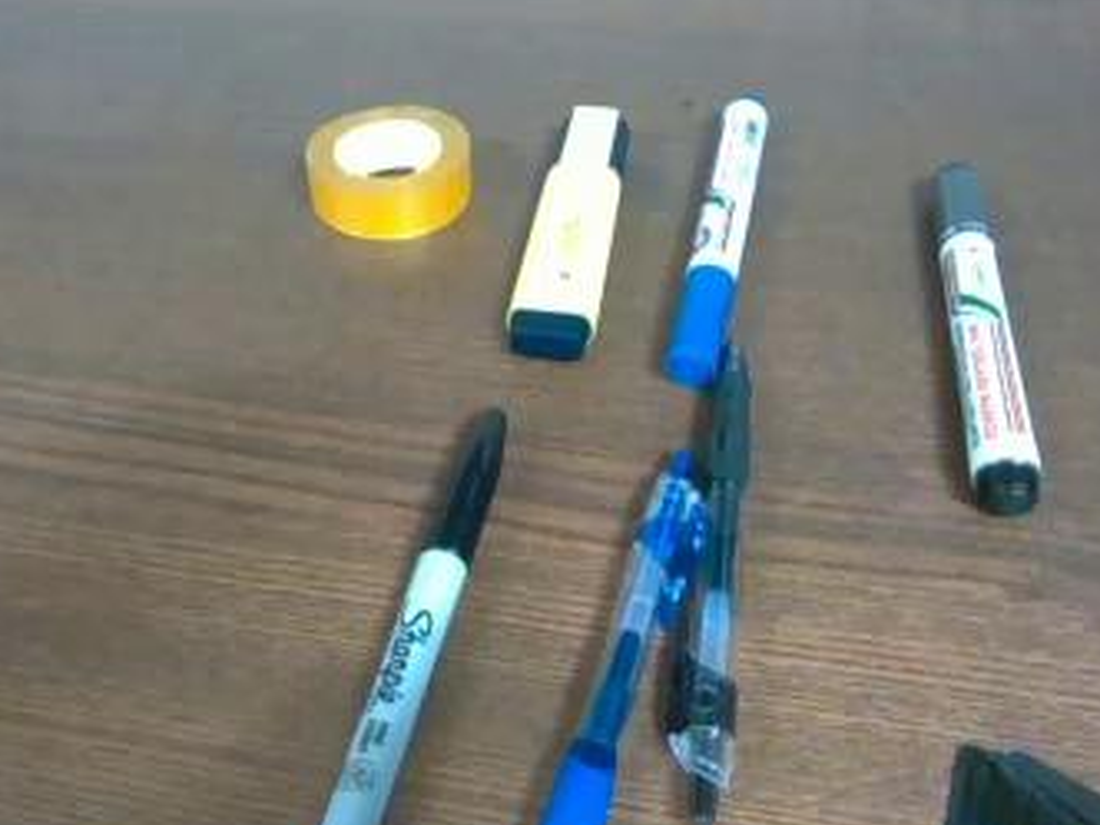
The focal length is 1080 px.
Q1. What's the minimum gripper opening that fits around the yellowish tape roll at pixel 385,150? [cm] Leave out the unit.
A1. 5.3

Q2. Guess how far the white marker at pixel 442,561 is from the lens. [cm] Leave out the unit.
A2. 25.7

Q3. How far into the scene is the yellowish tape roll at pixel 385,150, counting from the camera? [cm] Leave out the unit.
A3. 37.6

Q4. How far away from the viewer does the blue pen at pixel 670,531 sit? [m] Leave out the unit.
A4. 0.263

